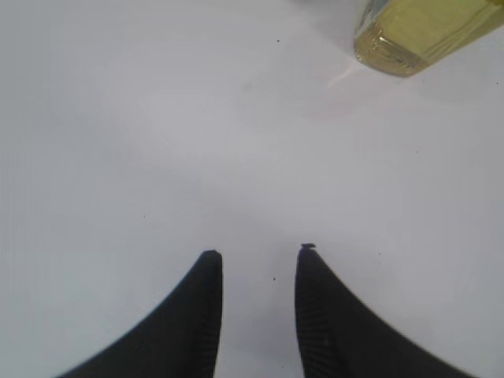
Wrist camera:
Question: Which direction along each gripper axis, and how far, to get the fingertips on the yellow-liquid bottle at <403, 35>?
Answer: It's 97 millimetres to the right, 67 millimetres up and 175 millimetres forward.

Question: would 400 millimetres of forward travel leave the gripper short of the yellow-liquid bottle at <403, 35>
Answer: no

